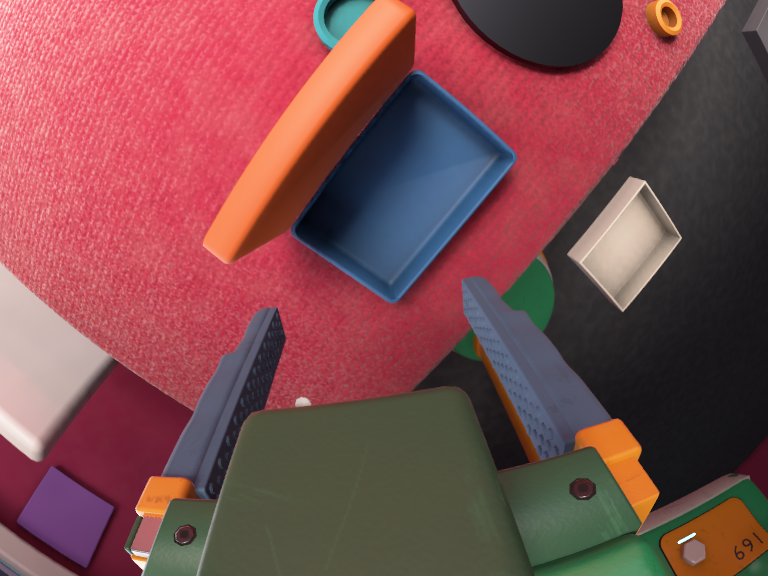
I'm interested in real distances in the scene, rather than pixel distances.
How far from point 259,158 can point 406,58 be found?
12.3 centimetres

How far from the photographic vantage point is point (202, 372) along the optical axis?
0.428 m

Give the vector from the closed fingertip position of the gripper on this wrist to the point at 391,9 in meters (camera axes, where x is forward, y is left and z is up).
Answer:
(-0.006, -0.009, 0.153)

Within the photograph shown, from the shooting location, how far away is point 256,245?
0.804 feet

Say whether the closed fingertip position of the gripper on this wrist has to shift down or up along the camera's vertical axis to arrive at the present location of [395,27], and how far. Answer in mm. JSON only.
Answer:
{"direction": "up", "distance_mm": 142}

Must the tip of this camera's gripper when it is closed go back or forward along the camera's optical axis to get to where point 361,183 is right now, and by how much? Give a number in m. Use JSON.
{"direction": "forward", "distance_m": 0.181}

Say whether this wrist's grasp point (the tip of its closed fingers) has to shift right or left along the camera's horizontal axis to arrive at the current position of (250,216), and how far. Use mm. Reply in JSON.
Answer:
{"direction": "left", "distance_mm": 68}

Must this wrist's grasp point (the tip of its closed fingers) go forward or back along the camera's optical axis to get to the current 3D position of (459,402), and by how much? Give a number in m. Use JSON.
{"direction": "back", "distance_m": 0.122}

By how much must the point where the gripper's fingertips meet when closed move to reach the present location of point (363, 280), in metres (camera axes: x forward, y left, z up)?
(0.182, 0.013, 0.016)

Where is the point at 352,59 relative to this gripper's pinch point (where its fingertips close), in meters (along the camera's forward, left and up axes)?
(0.004, 0.011, 0.126)

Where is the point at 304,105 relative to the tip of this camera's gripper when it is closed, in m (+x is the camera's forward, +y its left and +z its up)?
(0.012, 0.036, 0.104)

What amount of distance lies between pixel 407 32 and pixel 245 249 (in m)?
0.158

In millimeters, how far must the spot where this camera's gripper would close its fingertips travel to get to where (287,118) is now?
109

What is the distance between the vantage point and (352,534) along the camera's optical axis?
0.030 metres

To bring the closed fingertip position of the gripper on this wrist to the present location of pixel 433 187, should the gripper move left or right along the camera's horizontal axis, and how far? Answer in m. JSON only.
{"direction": "right", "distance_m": 0.052}

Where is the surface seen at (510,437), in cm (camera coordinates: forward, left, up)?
(151.6, -54.6, -64.6)

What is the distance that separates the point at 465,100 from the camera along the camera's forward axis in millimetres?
326

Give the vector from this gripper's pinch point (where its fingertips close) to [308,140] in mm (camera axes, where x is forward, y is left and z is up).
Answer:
(19, 34, 86)

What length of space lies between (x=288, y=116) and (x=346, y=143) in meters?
0.098

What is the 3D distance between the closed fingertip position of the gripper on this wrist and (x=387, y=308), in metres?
0.238
